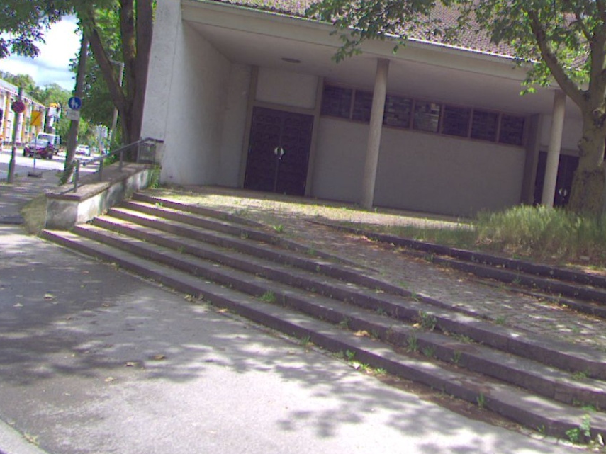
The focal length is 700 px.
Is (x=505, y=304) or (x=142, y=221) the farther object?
(x=142, y=221)

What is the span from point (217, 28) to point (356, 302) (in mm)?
11104

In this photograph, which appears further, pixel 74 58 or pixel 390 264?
pixel 74 58

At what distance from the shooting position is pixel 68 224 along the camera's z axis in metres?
12.1

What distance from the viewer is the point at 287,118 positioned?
21.2 m

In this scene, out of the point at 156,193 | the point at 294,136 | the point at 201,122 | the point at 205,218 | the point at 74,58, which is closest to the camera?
the point at 205,218

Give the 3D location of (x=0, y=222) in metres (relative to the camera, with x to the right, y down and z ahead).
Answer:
(-5.10, -0.09, 13.21)

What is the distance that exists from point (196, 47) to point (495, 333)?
44.3 ft

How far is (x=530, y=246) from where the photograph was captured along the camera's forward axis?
9.57 meters

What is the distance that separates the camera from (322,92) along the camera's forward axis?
21226 millimetres

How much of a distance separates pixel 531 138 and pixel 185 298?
1715cm

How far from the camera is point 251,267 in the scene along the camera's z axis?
852cm

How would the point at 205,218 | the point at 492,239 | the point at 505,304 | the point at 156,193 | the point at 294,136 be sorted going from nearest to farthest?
the point at 505,304 < the point at 492,239 < the point at 205,218 < the point at 156,193 < the point at 294,136

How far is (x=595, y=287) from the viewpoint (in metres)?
7.59

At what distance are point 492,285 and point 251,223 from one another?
4198 mm

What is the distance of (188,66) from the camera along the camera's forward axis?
56.1ft

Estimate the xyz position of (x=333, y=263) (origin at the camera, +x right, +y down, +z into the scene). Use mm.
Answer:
(378, 415, 8353)

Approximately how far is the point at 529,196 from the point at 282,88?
8418 mm

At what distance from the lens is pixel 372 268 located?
815 cm

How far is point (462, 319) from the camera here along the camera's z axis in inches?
243

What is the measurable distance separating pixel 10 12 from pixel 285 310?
11846mm

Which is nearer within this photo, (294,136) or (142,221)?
(142,221)

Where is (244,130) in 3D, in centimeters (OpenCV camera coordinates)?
(-167, -277, 2140)
